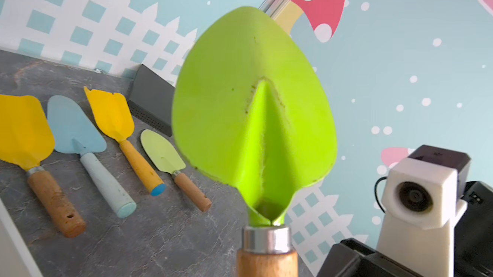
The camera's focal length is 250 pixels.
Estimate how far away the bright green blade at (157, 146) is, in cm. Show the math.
Actual size ~ 9.6 cm
Edge pixels: (145, 129), (174, 171)
Apparent size = sqrt((174 - 145)**2 + (171 - 129)**2) = 51 px
Depth = focal length * actual size / apparent size = 250 * 9.6 / 51 = 47.1 cm
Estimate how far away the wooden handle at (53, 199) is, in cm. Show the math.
Actual size ~ 8.4 cm
Edge pixels: (34, 172), (78, 235)
Apparent size = sqrt((78 - 34)**2 + (235 - 172)**2) = 77 px
Depth = focal length * actual size / apparent size = 250 * 8.4 / 77 = 27.3 cm
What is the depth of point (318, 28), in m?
0.657
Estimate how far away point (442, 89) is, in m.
0.558
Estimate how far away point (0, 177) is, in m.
0.265
